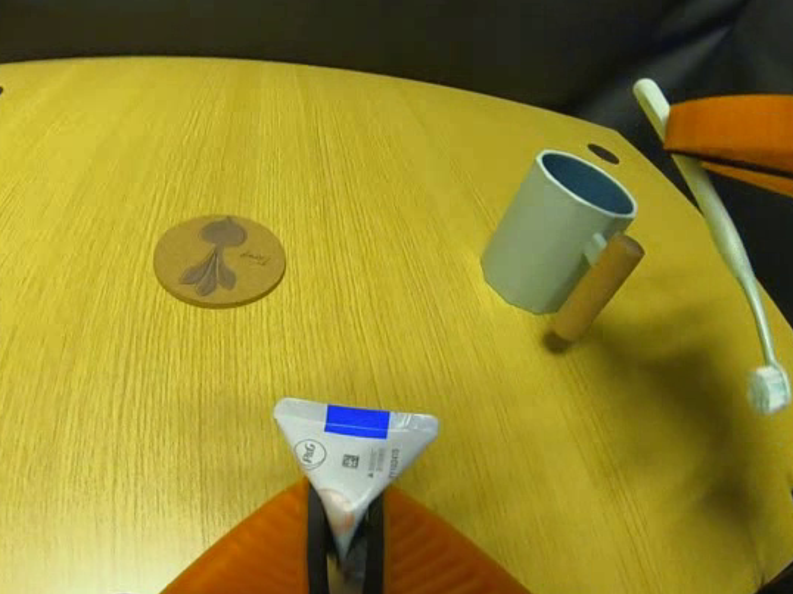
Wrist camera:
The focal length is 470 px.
Edge to edge, how wide is the coaster located at (x=220, y=249)? Answer in cm. Number only. Answer: 7.8
Next: the coaster located at (x=220, y=249) or the toothpaste located at (x=358, y=445), which is closer to the camera? Answer: toothpaste
Distance, the coaster located at (x=220, y=249) to the toothpaste located at (x=358, y=445)? Answer in cm. Number only. Answer: 18.1
